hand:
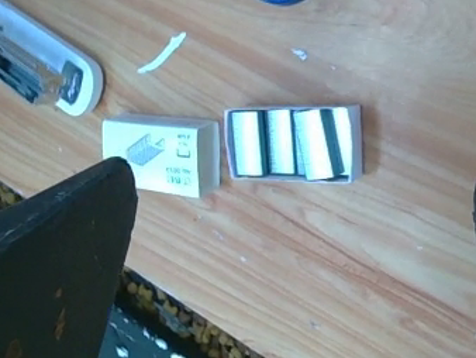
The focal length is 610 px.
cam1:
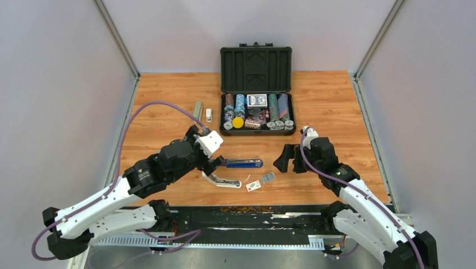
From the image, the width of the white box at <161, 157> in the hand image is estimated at 3.3 centimeters.
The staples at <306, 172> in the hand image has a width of 3.1 centimeters.
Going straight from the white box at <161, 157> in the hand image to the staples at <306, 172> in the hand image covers 6.9 centimeters.
